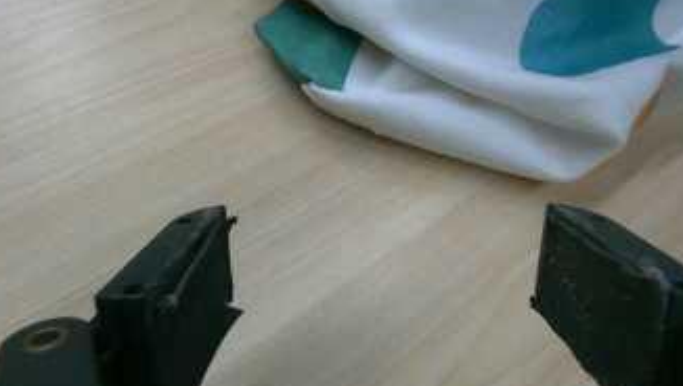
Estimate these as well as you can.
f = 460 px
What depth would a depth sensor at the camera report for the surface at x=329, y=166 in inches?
6.7 in.

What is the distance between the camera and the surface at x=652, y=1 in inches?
6.9 in.

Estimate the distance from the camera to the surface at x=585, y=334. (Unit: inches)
3.2 in.

